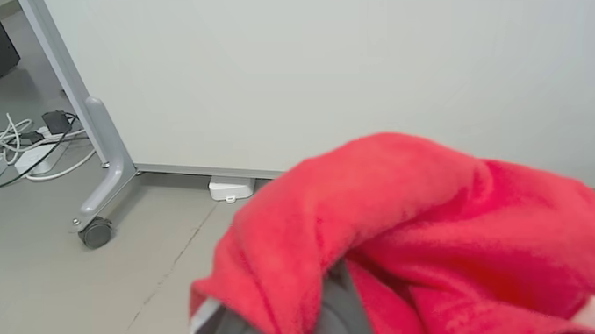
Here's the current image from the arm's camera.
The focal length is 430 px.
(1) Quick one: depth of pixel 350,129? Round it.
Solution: 29 in.
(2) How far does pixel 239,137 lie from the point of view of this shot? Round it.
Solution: 32 in.
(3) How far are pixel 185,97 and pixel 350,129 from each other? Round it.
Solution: 12 in.
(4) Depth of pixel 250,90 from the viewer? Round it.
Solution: 29 in.
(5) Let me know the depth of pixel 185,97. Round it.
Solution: 31 in.
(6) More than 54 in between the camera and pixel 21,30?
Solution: Yes.
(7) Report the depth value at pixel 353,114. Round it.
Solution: 28 in.
